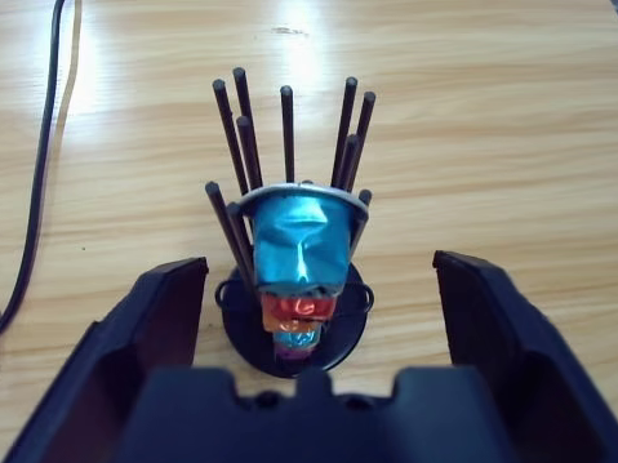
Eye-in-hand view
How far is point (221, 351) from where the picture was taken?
Approximately 275 millimetres
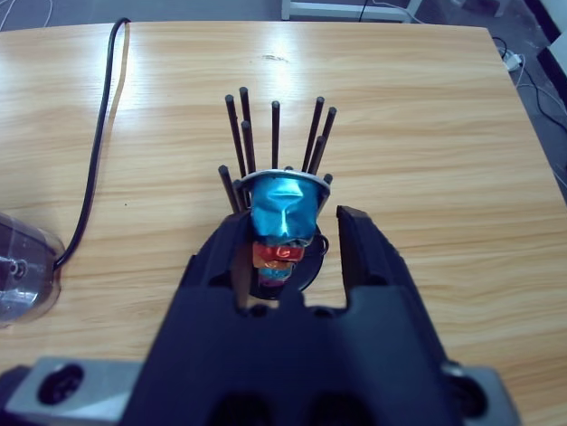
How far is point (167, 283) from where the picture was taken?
Approximately 277 millimetres
